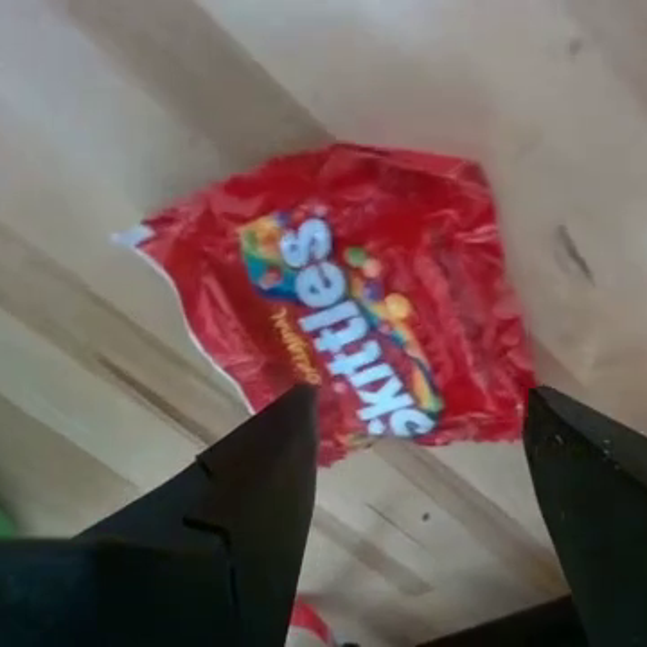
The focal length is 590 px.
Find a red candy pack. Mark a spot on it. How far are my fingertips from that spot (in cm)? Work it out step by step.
Where the fingertips would meet: at (439, 421), depth ≈ 10.9 cm
Red candy pack: at (331, 257), depth ≈ 11.9 cm
Forward = object depth − fingertip depth = 11.9 − 10.9 = 1.0 cm
Right of the fingertips ≈ -2.1 cm
Down from the fingertips ≈ -3.1 cm
Total distance = √(forward² + right² + down²) = √(1.0² + (-2.1)² + (-3.1)²) = 3.9 cm
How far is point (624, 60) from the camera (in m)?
0.097
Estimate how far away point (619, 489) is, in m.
0.075
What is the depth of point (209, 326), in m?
0.133
